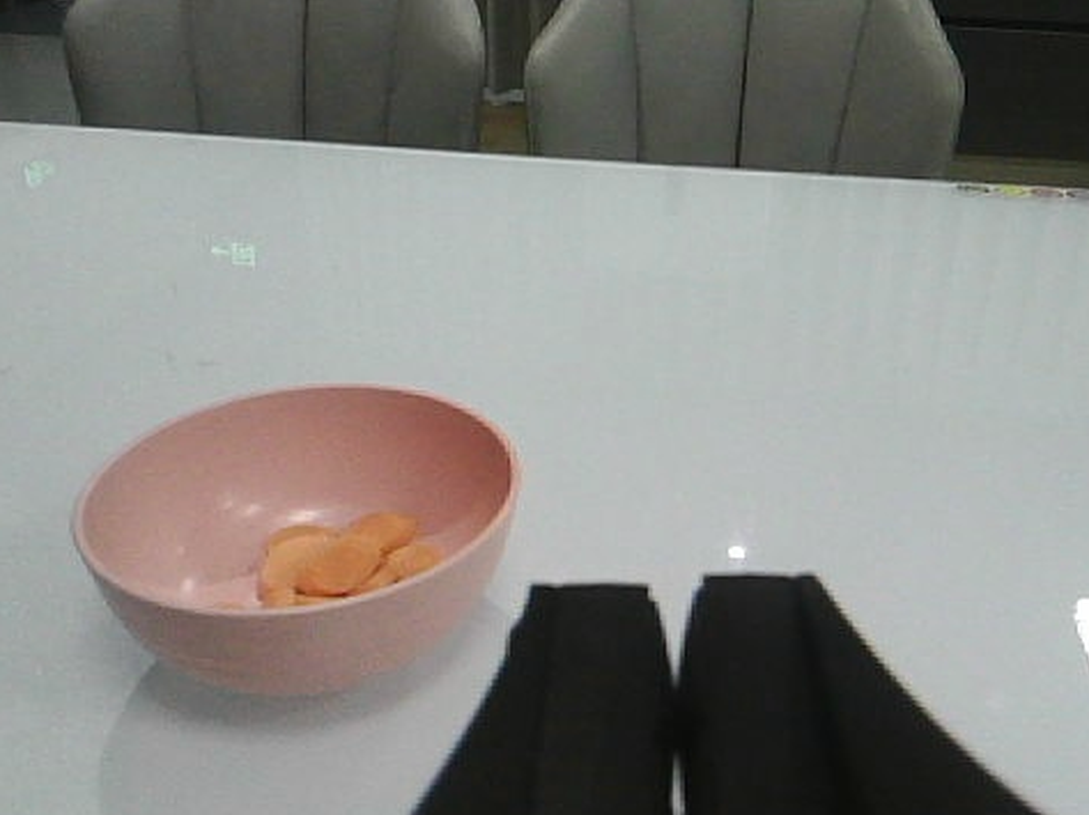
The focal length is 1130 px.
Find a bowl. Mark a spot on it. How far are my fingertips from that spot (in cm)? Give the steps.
Where the fingertips would meet: at (678, 664), depth: about 11.7 cm
Bowl: at (178, 517), depth: about 37.0 cm
Forward = object depth - fingertip depth = 37.0 - 11.7 = 25.3 cm
Right of the fingertips: about -15.6 cm
Down from the fingertips: about 2.1 cm
Straight-line distance = sqrt(forward^2 + right^2 + down^2) = sqrt(25.3^2 + (-15.6)^2 + 2.1^2) = 29.8 cm
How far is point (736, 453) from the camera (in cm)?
50.7
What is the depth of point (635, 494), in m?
0.472
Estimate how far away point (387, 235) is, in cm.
73.9
